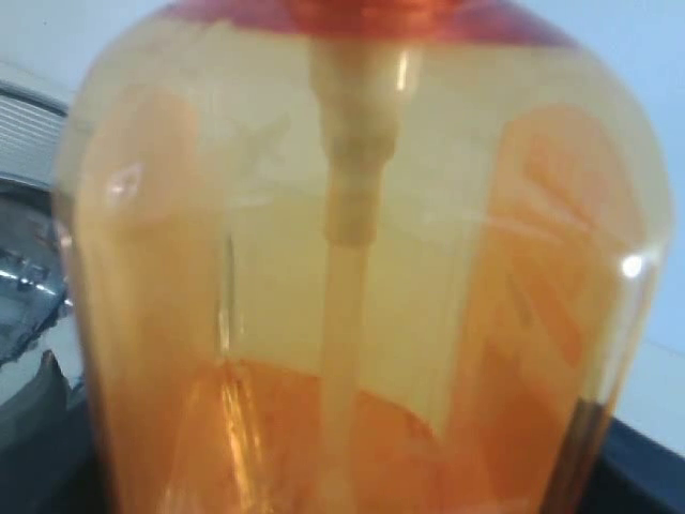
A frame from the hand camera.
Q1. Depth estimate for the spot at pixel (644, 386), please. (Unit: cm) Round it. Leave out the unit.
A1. 41

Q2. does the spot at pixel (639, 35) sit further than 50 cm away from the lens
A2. No.

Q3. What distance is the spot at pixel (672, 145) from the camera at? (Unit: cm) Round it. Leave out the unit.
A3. 36

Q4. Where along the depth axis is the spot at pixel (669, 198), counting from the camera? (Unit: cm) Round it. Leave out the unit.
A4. 39

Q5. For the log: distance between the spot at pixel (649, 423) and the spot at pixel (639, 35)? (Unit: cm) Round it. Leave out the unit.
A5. 26

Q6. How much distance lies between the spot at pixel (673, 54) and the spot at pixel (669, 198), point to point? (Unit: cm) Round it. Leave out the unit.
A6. 11

